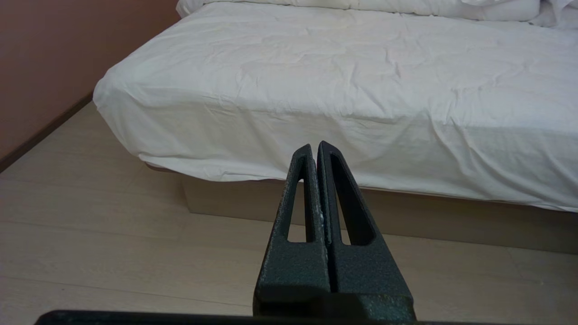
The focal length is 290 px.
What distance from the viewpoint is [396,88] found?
0.781 m

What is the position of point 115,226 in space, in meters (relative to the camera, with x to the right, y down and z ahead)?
(-0.631, 0.217, 1.087)

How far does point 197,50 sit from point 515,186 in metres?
0.988

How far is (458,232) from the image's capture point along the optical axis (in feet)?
3.528

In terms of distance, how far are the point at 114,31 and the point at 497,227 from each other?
7.622ft

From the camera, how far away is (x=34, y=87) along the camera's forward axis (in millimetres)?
1413

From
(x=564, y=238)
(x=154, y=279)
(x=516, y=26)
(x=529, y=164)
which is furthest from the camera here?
(x=516, y=26)

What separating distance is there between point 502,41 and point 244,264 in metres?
1.315

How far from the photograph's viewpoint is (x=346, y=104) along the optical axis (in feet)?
2.460

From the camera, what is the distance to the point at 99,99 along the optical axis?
0.787 m

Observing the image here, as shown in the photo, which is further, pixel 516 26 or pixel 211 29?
pixel 516 26

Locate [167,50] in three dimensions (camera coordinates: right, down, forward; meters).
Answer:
(-0.365, -0.359, 0.901)

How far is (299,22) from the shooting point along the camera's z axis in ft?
3.965

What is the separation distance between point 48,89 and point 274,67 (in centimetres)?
133.7

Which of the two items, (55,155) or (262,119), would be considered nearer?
(262,119)

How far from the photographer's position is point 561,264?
1040mm

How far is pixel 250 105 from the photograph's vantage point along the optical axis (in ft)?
2.509

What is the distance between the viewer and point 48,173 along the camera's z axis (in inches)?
50.16

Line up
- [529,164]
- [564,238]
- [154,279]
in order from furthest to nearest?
[564,238], [154,279], [529,164]

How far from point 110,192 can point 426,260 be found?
1251mm

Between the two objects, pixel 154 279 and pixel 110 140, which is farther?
pixel 110 140

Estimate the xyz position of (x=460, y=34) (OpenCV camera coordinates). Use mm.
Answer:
(724, -555, 1215)

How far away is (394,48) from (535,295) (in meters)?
0.947
